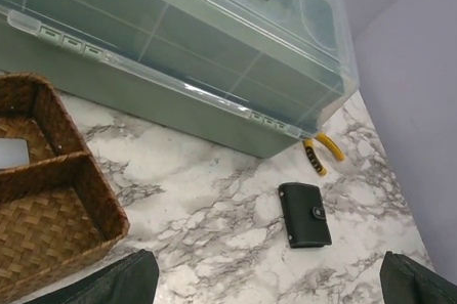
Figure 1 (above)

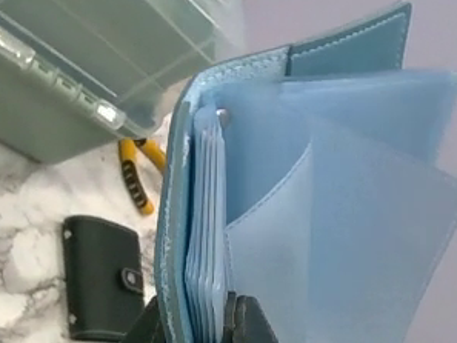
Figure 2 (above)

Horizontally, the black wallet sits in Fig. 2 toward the left.
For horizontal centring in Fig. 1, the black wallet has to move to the left.
